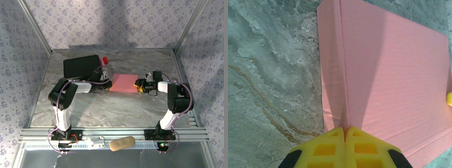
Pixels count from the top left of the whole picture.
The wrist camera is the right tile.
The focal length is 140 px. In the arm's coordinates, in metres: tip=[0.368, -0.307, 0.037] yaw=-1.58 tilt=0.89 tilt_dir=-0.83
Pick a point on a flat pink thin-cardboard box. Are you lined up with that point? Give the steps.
Flat pink thin-cardboard box: pixel (392, 77)
Going straight down, the gripper lands at: (325, 130)
Gap right in the picture ≈ 0.051 m
Gap up in the picture ≈ 0.044 m
Picture right, in the arm's axes = (cos(yaw), sin(yaw)) = (cos(-1.58), sin(-1.58)) = (-0.009, -1.000)
Picture up, in the arm's axes = (-sin(yaw), cos(yaw)) = (1.000, -0.009)
Move = gap right × picture right + gap up × picture up = 0.051 × (-0.009, -1.000) + 0.044 × (1.000, -0.009) = (0.044, -0.051) m
Goal = tip + move = (0.368, -0.307) + (0.044, -0.051) = (0.412, -0.358) m
Length of the move = √(0.044² + (-0.051)²) = 0.067 m
Lined up (within 0.02 m)? 0.067 ≥ 0.02, so no
